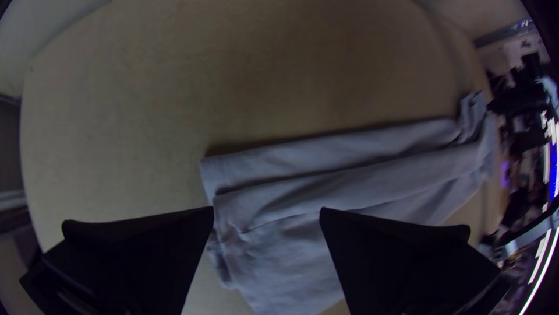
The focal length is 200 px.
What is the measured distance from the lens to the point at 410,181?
0.191 m

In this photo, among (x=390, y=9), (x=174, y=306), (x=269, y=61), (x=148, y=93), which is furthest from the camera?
(x=390, y=9)

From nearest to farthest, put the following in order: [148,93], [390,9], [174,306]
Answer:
[174,306] → [148,93] → [390,9]

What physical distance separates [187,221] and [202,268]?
12.5 centimetres

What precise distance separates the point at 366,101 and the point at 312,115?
7.6cm

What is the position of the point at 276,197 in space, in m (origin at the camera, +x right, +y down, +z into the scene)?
(0.009, 0.033, 0.176)

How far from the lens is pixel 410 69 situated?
0.759 ft

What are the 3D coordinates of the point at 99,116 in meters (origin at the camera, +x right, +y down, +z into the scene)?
(-0.174, -0.045, 0.152)

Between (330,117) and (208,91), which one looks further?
(330,117)

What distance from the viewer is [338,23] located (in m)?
0.212

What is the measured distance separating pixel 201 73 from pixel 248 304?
0.799 ft

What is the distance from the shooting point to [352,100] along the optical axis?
0.667 feet

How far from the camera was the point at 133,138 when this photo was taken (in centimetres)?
16.0

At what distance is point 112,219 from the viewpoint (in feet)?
0.507

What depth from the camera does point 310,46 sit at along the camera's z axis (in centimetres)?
19.7

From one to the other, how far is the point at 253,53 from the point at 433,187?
28.8 centimetres

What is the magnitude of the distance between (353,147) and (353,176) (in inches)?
1.17

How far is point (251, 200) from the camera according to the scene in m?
0.172

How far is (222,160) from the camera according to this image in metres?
0.171

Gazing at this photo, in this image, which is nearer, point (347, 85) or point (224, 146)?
point (224, 146)

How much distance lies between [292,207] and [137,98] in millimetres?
181

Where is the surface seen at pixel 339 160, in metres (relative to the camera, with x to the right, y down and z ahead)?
(0.071, 0.000, 0.189)

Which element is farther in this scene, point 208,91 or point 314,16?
point 314,16
